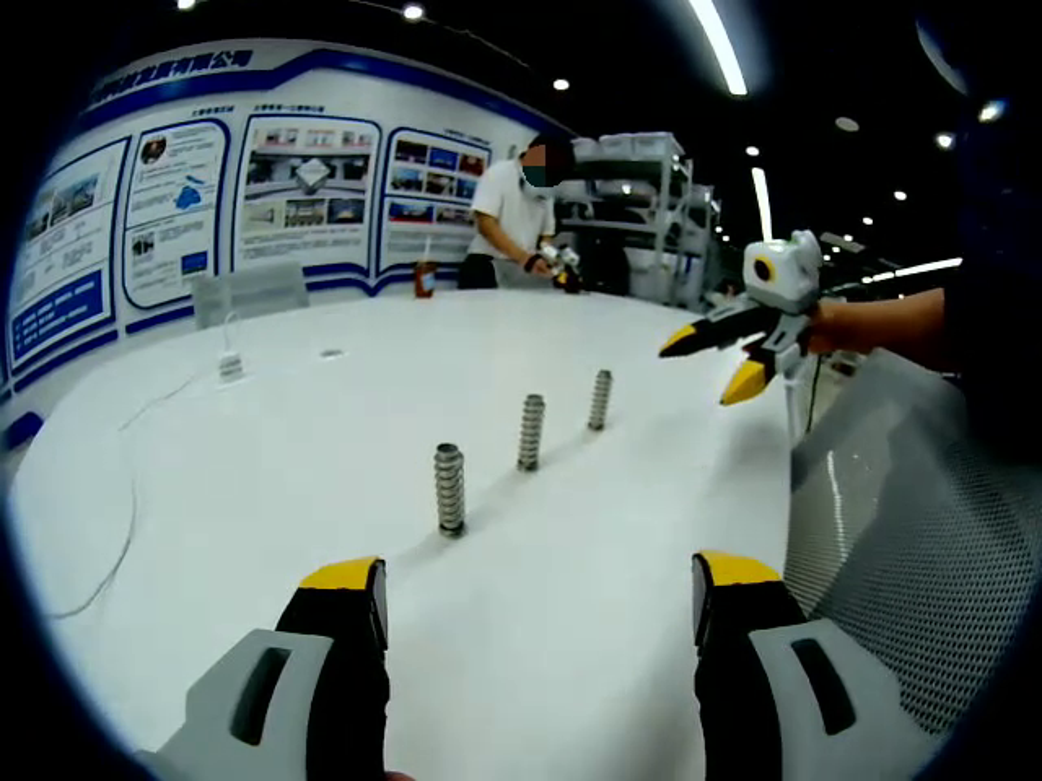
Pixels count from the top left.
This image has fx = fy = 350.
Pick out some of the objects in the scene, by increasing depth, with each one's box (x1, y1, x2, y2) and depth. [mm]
- metal spring: [435, 443, 466, 537]; 167 mm
- metal spring: [518, 394, 545, 472]; 234 mm
- metal spring: [588, 369, 612, 431]; 308 mm
- white storage bin: [632, 132, 684, 159]; 1834 mm
- white storage bin: [599, 133, 633, 159]; 1997 mm
- white storage bin: [571, 138, 601, 161]; 2188 mm

